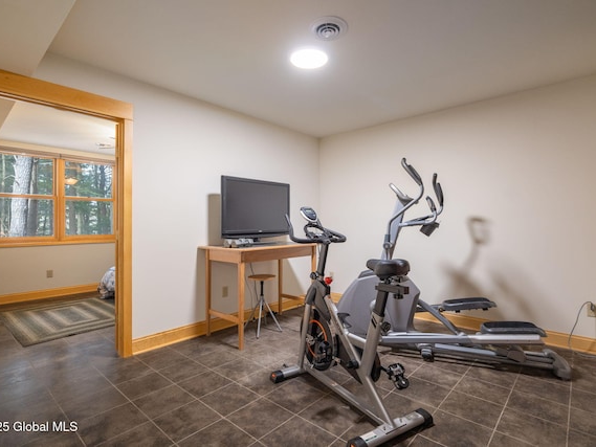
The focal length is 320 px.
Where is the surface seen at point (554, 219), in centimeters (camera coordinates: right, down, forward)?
(233, -4, 287)

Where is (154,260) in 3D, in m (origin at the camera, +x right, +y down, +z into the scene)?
(-1.31, 0.34, 2.98)

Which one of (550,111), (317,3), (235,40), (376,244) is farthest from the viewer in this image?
(376,244)

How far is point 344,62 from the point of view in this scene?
8.15 feet

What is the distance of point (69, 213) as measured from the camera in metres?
5.52

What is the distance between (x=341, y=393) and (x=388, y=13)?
91.3 inches

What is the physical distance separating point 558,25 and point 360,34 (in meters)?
1.25

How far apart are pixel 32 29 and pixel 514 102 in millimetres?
3750

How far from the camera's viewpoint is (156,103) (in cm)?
299

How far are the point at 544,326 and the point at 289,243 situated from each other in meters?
2.66

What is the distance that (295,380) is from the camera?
2.35m

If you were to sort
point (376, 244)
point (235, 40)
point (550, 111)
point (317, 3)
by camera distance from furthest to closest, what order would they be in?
point (376, 244), point (550, 111), point (235, 40), point (317, 3)

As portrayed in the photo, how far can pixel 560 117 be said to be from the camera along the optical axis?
2837 mm

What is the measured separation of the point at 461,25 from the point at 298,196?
281 cm

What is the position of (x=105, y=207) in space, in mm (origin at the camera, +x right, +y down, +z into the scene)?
(-3473, -283, 5908)

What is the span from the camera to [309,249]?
12.4 ft

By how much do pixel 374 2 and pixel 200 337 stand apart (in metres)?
3.13

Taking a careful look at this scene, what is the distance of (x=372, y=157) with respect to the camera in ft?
13.8

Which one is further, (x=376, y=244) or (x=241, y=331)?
(x=376, y=244)

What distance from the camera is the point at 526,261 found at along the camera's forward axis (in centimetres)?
302

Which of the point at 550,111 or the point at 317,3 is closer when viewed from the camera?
the point at 317,3

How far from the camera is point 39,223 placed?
17.2 feet

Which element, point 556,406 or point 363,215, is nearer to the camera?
point 556,406
